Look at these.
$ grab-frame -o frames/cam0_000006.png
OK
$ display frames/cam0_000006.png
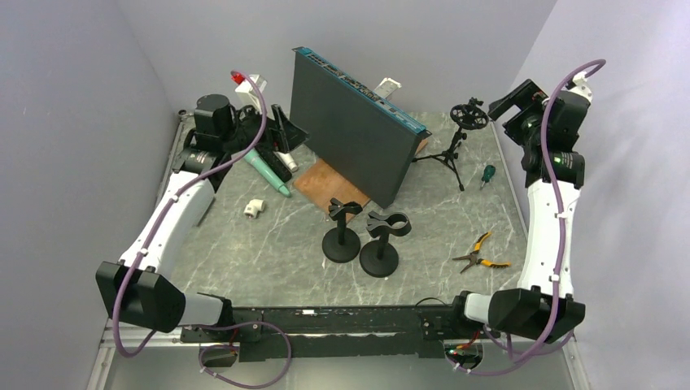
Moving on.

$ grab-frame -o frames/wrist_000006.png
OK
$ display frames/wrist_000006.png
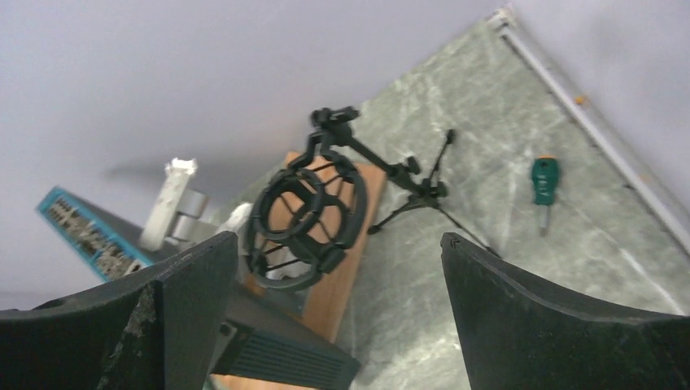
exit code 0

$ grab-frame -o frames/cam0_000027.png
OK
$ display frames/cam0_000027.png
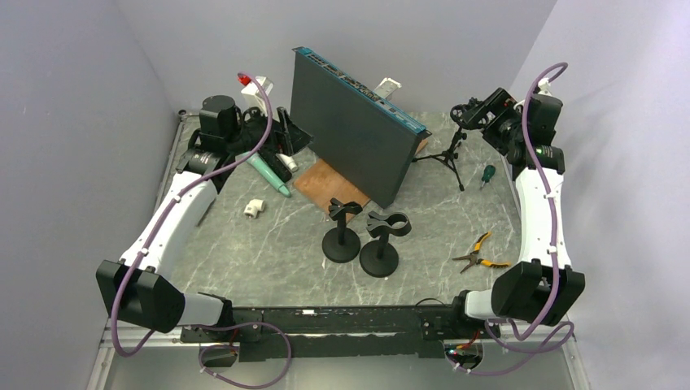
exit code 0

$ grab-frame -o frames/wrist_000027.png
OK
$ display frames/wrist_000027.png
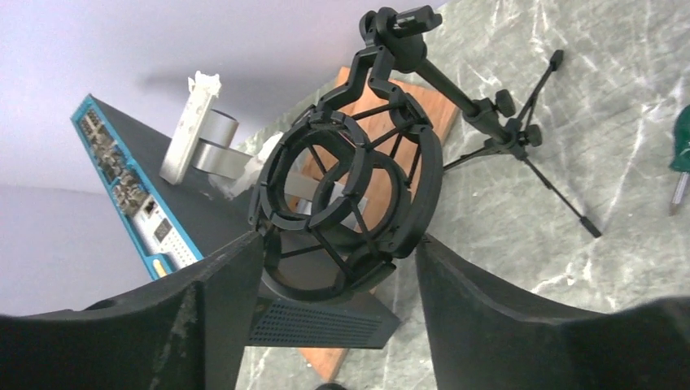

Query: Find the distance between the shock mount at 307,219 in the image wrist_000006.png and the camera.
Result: 211 millimetres
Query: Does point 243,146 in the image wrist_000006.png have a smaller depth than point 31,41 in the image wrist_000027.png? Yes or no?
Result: no
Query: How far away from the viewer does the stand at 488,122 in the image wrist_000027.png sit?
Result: 277 millimetres
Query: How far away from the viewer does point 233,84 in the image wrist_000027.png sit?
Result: 588 millimetres
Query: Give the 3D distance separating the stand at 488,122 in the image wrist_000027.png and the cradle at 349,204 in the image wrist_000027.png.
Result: 187 millimetres
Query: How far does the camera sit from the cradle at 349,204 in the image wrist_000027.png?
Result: 138 millimetres
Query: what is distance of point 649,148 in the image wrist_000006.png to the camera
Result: 387 millimetres
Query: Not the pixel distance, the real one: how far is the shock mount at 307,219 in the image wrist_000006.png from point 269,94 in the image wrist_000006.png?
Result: 412 millimetres
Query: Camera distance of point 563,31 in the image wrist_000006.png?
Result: 415 millimetres
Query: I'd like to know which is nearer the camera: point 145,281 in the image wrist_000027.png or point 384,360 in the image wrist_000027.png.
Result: point 384,360 in the image wrist_000027.png
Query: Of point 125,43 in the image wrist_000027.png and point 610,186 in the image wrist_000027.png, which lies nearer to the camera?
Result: point 610,186 in the image wrist_000027.png
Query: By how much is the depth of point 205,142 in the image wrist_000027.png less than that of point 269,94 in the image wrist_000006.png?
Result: 225 millimetres
